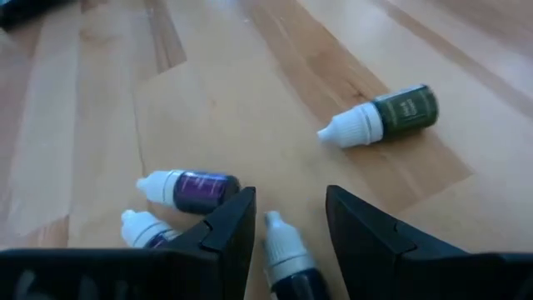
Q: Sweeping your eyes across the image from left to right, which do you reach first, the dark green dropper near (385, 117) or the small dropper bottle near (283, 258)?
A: The small dropper bottle
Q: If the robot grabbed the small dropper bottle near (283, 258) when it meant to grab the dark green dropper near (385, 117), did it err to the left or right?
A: Left
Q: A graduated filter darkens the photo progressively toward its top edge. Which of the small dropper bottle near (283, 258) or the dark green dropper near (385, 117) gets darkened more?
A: The dark green dropper
